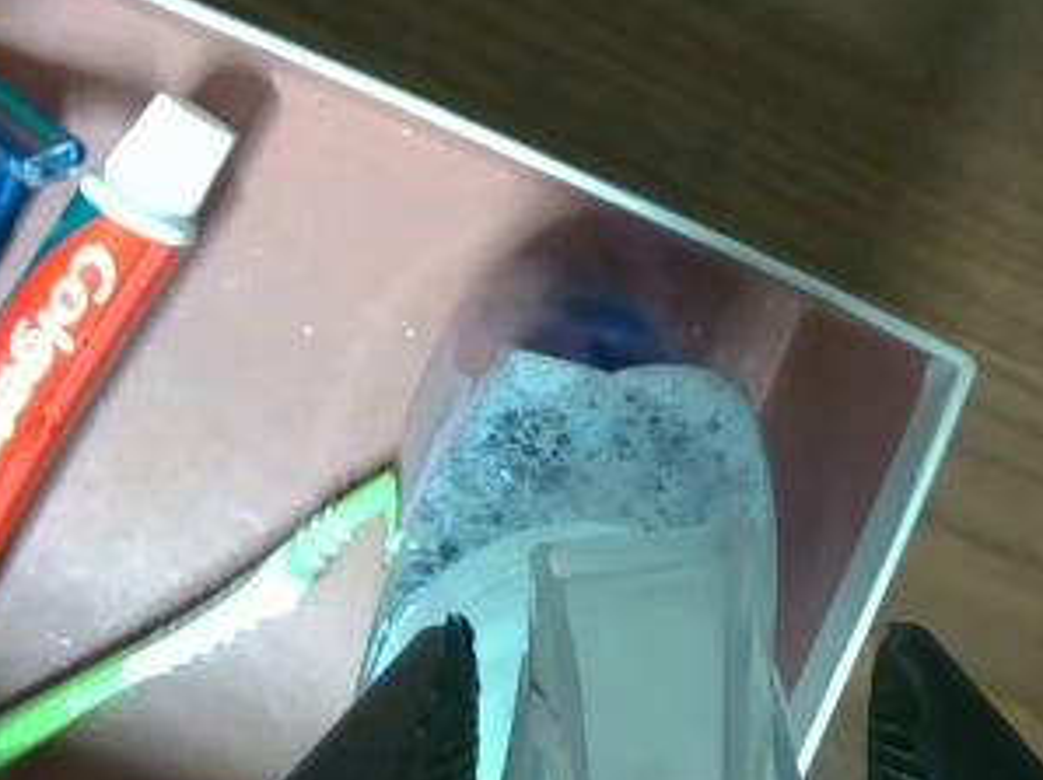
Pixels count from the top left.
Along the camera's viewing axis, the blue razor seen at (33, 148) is 20 cm out.
